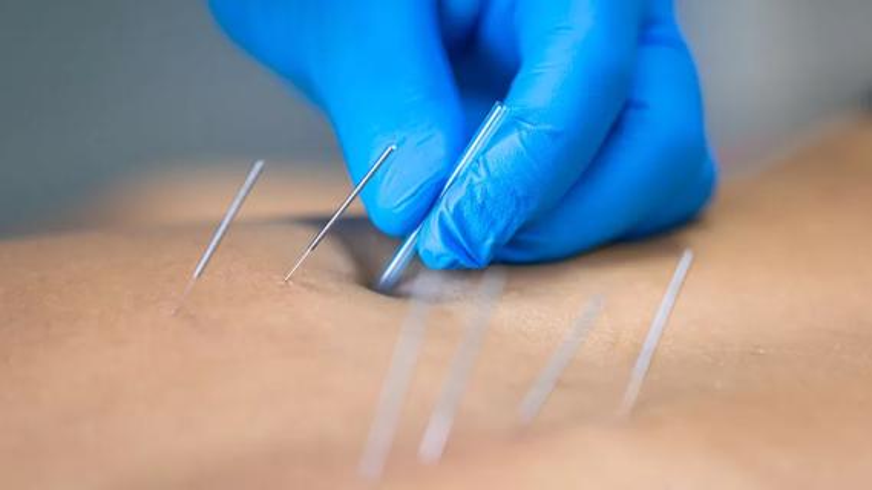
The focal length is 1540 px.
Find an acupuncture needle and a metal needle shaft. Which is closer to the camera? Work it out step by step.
Acupuncture needle: pixel (399, 377), depth ≈ 22.4 cm
Metal needle shaft: pixel (462, 164), depth ≈ 28.2 cm
Depths: 22.4 < 28.2
Answer: acupuncture needle
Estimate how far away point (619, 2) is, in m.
0.299
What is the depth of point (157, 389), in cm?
21.9
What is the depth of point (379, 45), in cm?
30.0
